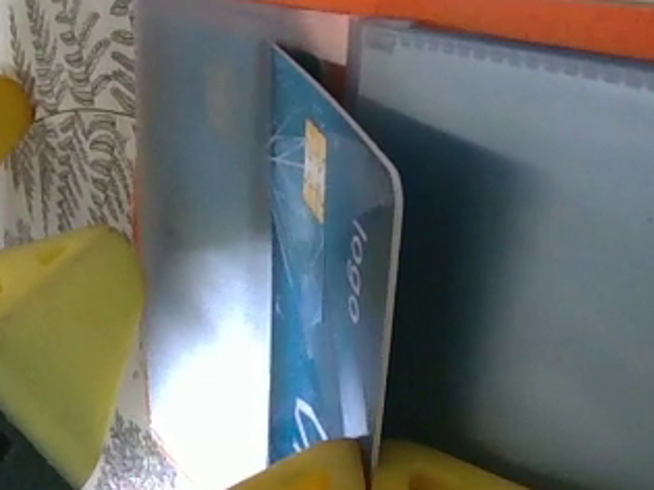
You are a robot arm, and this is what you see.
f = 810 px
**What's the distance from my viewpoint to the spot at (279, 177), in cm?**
Approximately 12.1 cm.

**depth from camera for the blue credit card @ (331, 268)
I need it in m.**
Approximately 0.104 m.

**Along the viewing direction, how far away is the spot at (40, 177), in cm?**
Approximately 22.8 cm.

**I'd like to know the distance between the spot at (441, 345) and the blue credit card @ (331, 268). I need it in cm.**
Approximately 1.7 cm.

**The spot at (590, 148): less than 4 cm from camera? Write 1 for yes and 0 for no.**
0

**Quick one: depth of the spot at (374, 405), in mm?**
Approximately 90 mm.

